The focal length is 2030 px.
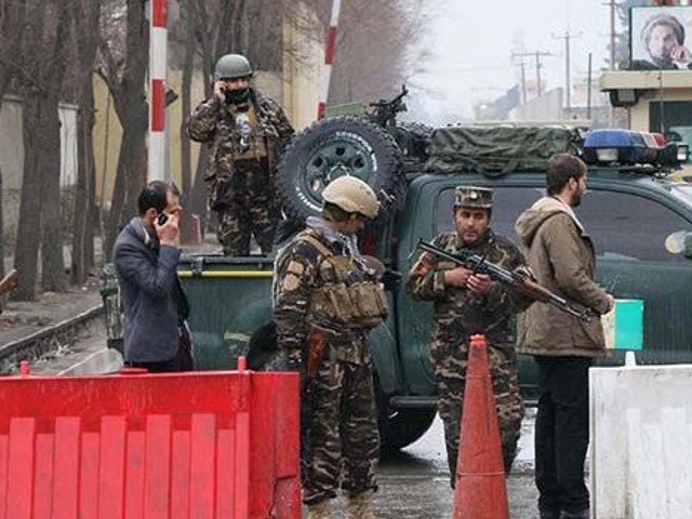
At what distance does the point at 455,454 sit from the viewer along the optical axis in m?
10.1

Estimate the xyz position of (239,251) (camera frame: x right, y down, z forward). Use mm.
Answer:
(-665, -51, 12696)

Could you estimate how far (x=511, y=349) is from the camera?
10.1 metres

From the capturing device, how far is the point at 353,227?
9384 mm

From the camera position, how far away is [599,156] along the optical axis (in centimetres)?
1188

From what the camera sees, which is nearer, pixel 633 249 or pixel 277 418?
pixel 277 418

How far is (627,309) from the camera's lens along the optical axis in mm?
11611

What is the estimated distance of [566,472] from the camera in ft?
31.6

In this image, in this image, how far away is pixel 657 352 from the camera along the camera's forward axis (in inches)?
458

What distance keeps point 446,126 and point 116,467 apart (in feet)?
17.2

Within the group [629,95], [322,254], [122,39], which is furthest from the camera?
[122,39]

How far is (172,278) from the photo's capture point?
9988 mm

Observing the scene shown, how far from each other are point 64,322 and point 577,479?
16.7 m

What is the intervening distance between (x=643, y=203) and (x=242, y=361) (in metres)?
4.63

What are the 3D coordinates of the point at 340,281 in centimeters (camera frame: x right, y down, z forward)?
(-3, 10, 928)

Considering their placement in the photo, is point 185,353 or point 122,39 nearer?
point 185,353

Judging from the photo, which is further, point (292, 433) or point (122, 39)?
point (122, 39)

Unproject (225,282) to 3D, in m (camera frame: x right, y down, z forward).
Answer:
(-0.71, 0.14, 12.10)

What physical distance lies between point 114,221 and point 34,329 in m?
11.2

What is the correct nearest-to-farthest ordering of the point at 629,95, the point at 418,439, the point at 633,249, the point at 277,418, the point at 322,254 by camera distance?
the point at 277,418 → the point at 322,254 → the point at 633,249 → the point at 418,439 → the point at 629,95

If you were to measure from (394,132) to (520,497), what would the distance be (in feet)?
8.23

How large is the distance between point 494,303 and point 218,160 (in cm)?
316

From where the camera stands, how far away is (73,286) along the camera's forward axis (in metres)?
33.9
